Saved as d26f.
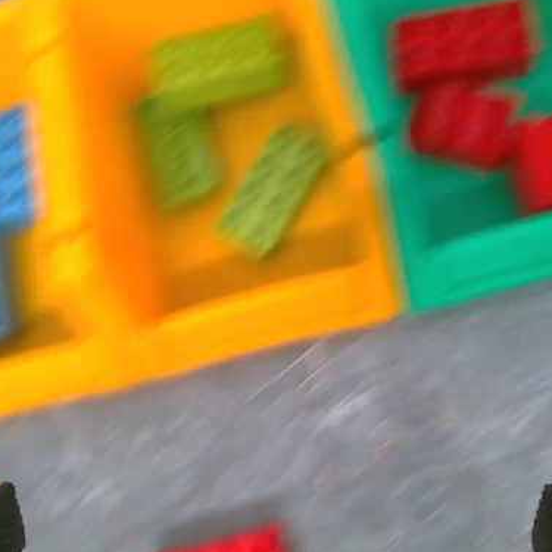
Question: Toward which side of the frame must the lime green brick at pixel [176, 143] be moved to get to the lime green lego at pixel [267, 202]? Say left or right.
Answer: right

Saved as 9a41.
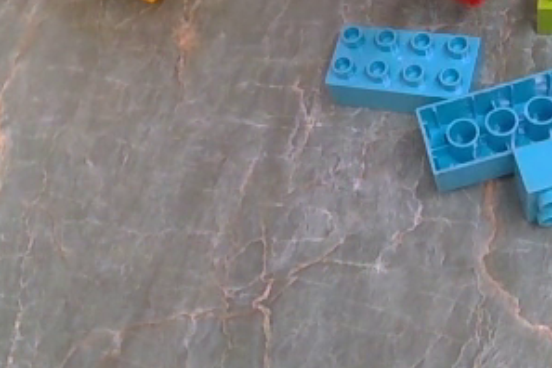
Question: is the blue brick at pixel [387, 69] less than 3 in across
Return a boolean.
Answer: True

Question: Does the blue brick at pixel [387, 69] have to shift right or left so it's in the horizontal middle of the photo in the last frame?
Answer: left

